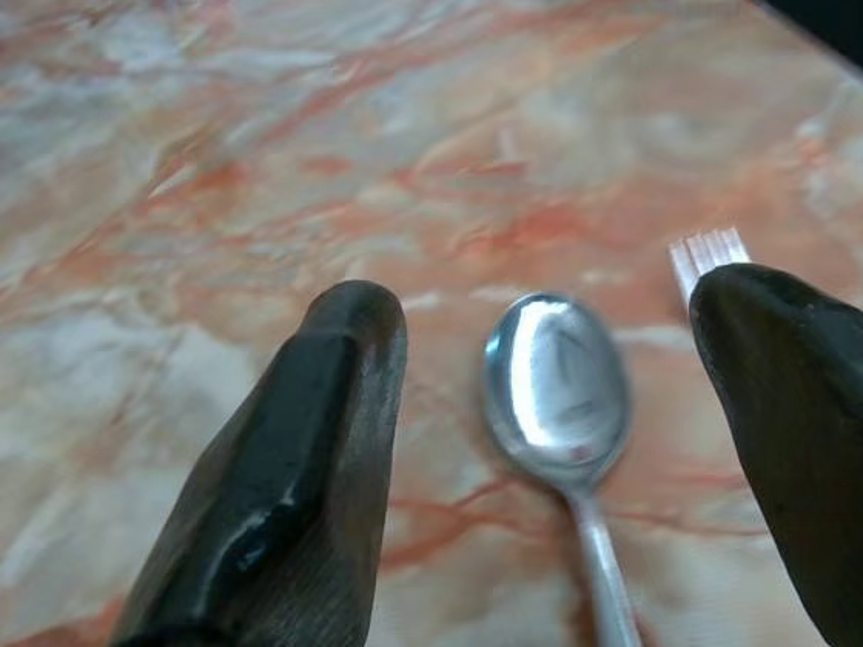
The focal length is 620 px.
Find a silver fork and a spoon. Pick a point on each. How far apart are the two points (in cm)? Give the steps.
Silver fork: pixel (700, 253), depth ≈ 21.5 cm
Spoon: pixel (557, 392), depth ≈ 16.7 cm
Offset across the image ≈ 7.0 cm
Depth offset = 21.5 − 16.7 = 4.8 cm
Straight-line distance = √(offset across the image² + depth offset²) = √(7.0² + 4.8²) = 8.5 cm
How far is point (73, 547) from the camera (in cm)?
17.3
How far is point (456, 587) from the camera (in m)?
0.148
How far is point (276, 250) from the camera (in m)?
0.263
